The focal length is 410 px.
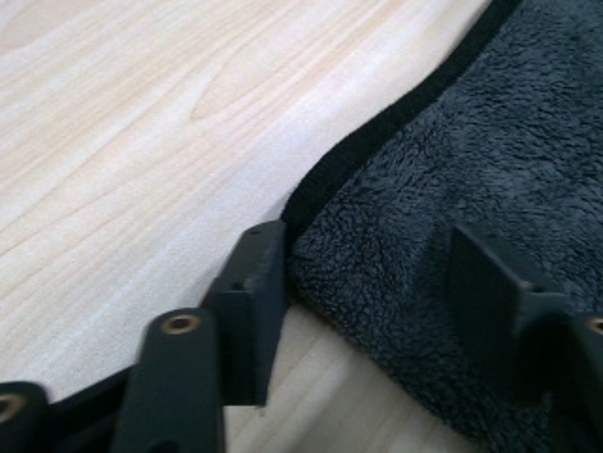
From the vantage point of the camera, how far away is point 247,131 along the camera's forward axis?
0.447 feet

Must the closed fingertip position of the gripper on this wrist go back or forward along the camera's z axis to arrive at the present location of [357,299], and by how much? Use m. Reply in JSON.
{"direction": "back", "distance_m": 0.019}

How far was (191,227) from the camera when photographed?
122mm

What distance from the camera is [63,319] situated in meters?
0.110

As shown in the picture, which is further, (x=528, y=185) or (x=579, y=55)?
(x=579, y=55)

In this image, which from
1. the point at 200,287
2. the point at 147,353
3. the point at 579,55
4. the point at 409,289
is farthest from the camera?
the point at 579,55

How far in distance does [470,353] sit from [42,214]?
0.121 m

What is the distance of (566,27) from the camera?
14.3 cm

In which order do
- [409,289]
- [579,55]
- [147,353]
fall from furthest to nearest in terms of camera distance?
[579,55], [409,289], [147,353]

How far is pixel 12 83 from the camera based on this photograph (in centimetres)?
14.3

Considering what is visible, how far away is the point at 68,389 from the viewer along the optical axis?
0.339ft

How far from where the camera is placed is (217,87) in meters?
0.144

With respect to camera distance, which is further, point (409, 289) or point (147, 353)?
point (409, 289)

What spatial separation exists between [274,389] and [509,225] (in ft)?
0.236

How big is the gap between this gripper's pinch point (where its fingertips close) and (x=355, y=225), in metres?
0.016

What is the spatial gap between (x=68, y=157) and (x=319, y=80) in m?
0.085

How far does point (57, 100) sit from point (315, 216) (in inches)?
3.94

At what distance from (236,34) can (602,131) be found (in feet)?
0.421

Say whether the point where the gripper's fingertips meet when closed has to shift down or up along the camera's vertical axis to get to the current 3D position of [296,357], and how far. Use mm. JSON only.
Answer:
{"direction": "down", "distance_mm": 26}

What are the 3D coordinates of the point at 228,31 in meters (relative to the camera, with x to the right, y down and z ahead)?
(-0.027, -0.073, 0.155)

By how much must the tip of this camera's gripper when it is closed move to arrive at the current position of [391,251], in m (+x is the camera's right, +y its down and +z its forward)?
(0.003, -0.001, -0.016)

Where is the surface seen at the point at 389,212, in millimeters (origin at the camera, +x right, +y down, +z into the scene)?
(22, -4, 101)

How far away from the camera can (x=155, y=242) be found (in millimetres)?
120

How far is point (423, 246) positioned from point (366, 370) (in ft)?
0.112

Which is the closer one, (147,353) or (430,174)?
(147,353)

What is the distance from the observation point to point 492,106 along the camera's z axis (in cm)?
12.3

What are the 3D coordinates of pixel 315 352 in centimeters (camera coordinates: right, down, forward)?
(0.4, 3.2, 10.6)
